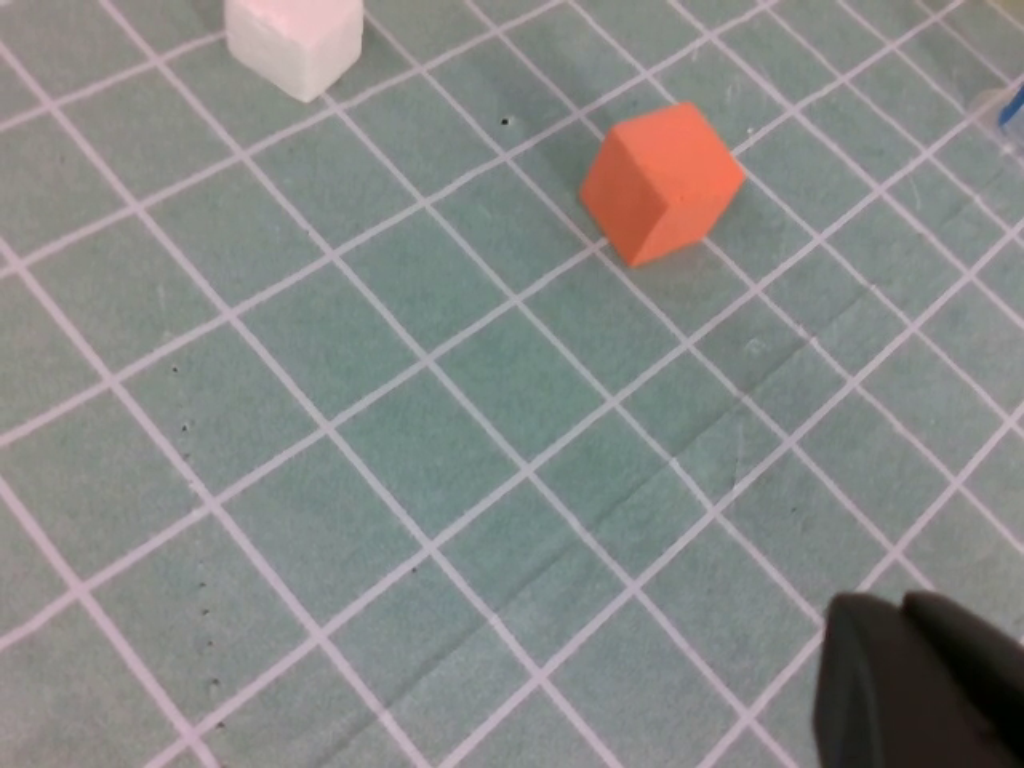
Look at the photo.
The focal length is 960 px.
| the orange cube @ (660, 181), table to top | 3.8 cm |
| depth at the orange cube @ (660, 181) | 32.1 cm |
